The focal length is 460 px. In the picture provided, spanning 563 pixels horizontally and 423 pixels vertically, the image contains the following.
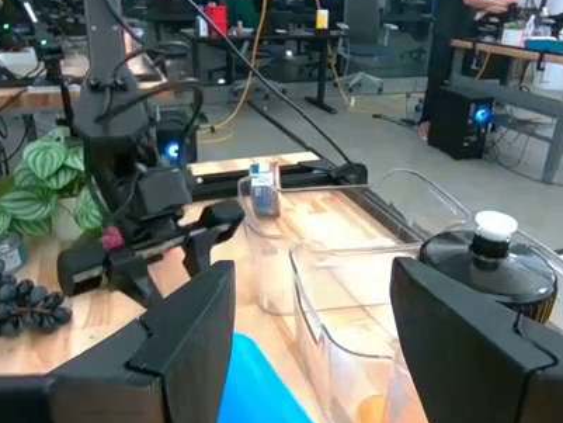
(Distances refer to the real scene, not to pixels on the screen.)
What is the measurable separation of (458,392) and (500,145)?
4041 mm

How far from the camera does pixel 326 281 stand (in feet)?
1.873

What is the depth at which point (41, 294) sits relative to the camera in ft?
1.571

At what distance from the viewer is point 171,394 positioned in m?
0.062

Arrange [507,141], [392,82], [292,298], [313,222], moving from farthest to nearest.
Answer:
1. [392,82]
2. [507,141]
3. [313,222]
4. [292,298]

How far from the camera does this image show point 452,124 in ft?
11.654

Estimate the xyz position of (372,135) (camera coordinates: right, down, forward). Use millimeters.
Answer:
(842, -700, 4231)

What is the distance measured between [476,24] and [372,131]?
1.310 metres

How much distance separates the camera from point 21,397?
34 mm

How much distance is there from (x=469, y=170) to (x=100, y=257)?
11.279ft

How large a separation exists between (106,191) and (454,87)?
11.787ft

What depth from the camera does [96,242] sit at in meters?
0.412

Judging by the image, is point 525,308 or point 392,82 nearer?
point 525,308

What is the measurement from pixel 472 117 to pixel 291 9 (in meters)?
2.139

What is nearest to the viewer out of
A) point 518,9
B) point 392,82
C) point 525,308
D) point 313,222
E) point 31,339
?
point 525,308

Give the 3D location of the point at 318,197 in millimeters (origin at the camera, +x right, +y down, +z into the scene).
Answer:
(65, -25, 812)

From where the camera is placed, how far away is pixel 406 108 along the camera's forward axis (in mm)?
4929

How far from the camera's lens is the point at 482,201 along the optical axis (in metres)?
2.945

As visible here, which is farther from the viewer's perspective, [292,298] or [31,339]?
[292,298]

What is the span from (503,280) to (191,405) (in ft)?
0.600

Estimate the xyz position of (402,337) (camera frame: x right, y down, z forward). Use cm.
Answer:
(2.6, 2.7, 9.9)

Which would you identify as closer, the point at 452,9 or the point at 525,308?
the point at 525,308

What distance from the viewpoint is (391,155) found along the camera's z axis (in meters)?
3.741
